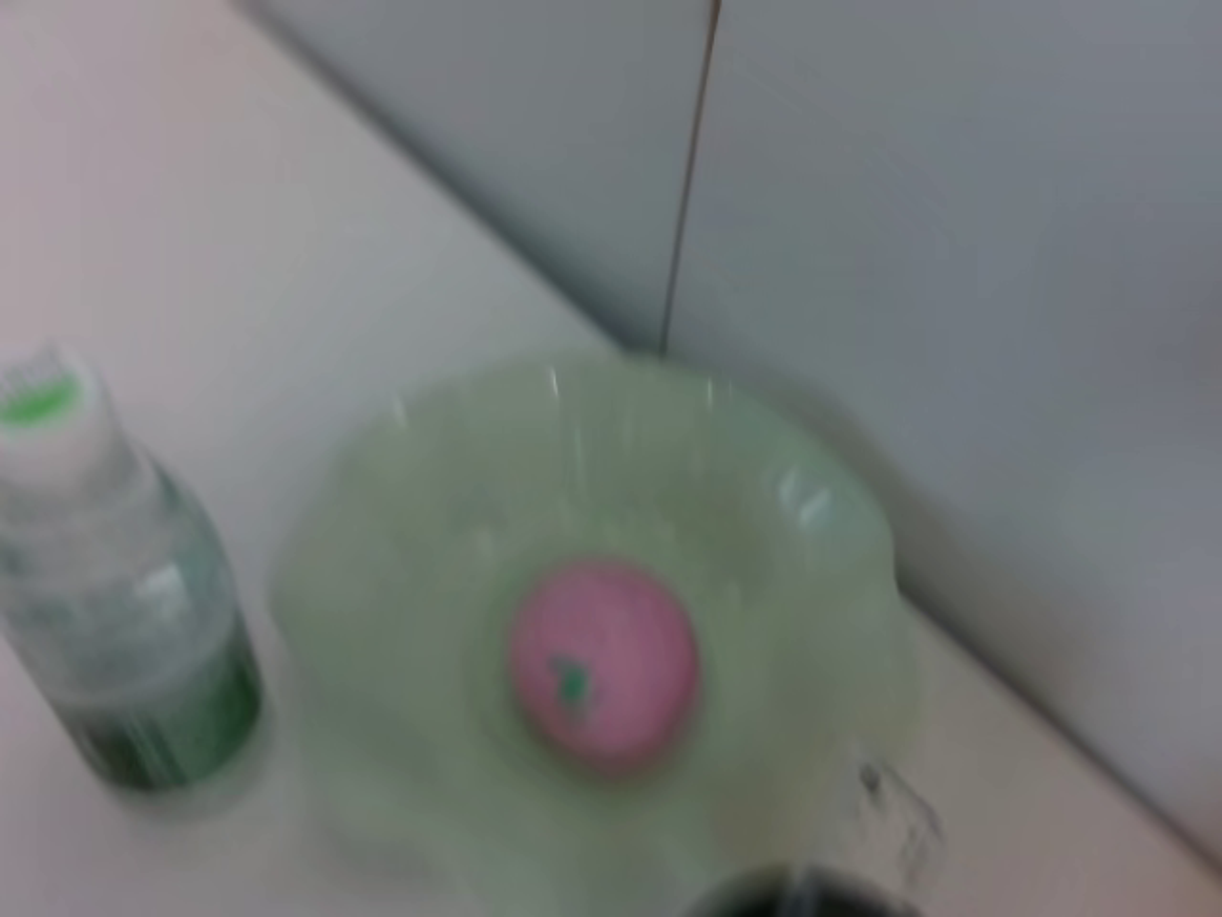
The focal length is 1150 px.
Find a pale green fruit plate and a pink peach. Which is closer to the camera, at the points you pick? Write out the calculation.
Pale green fruit plate: pixel (802, 535), depth ≈ 43.2 cm
Pink peach: pixel (602, 660), depth ≈ 38.0 cm
Comparison: 38.0 < 43.2
Closer to the camera: pink peach
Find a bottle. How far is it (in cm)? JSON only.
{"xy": [115, 612], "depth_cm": 30.3}
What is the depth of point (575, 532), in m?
0.464
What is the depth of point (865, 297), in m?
0.427
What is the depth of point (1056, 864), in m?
0.410
